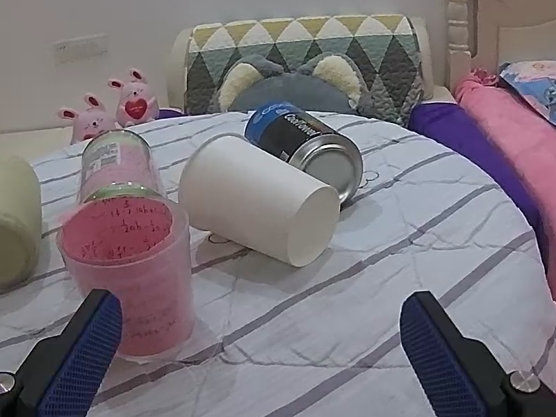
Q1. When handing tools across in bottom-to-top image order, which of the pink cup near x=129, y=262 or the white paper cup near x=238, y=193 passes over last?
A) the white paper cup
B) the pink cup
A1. A

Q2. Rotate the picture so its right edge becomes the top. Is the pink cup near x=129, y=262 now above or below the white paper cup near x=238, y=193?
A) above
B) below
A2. B

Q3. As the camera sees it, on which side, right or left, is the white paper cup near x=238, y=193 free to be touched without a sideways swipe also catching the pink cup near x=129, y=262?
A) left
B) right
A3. B

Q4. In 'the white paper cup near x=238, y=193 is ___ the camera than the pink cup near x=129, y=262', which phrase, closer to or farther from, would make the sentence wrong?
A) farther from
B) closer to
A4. B

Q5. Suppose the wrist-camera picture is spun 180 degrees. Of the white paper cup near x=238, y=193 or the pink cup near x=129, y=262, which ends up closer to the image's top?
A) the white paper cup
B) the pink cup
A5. B

